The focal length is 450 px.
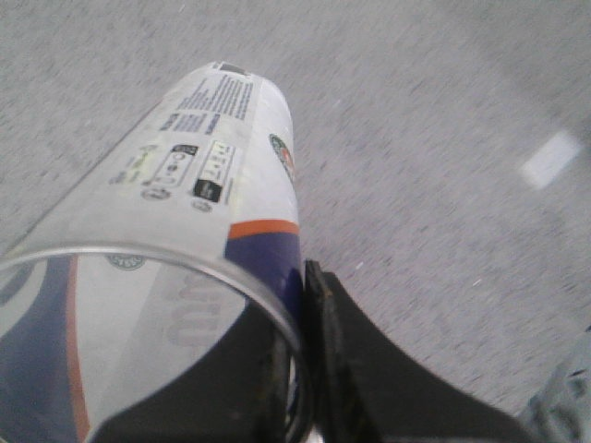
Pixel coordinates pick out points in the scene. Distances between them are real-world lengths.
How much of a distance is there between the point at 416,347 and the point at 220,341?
0.286m

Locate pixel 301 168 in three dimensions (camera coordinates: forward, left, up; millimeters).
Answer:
(369, -4, 27)

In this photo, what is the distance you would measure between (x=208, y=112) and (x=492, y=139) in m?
0.325

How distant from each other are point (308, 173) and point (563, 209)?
0.739ft

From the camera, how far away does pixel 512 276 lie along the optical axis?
37.0cm

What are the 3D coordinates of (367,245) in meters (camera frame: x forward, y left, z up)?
(0.357, -0.056, -0.035)

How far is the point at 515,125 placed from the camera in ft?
1.360

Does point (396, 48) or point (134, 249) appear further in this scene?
point (396, 48)

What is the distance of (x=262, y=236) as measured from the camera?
0.112 m

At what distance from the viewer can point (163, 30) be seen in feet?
1.284

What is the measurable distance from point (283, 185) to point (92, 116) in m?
0.273

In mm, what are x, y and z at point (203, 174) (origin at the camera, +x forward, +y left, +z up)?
(118, 24, 7)

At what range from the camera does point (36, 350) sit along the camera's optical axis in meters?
0.129

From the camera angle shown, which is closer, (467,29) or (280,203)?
(280,203)

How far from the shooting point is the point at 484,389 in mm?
339

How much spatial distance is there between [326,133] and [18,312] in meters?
0.290

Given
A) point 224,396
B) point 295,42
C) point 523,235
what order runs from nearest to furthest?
point 224,396 → point 523,235 → point 295,42

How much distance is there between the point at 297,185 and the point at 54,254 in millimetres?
281

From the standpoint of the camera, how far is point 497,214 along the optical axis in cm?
38.4

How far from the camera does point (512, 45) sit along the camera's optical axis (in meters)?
0.443

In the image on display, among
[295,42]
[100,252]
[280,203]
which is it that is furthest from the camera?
[295,42]

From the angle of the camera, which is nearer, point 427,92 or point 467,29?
point 427,92

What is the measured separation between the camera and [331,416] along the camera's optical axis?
80mm
